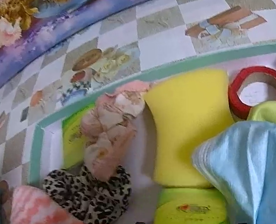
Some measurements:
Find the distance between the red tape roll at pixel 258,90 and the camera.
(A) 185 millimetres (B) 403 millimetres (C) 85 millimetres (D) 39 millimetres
A
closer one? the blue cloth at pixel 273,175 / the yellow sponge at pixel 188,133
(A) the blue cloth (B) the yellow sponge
A
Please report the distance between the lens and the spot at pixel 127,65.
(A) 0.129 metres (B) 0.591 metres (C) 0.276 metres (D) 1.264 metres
C
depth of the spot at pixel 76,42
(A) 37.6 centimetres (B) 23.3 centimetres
A
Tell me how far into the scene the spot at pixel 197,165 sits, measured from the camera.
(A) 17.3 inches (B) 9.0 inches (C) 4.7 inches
C
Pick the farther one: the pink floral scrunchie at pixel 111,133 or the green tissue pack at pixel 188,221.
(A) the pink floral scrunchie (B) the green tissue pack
A
